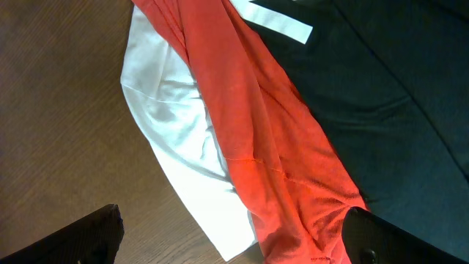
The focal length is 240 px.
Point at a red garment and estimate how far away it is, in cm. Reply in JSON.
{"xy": [297, 190], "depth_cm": 22.7}
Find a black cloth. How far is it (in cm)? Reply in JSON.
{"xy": [377, 70], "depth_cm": 19.9}
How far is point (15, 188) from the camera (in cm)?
28.2
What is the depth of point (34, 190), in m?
0.279
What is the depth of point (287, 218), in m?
0.221
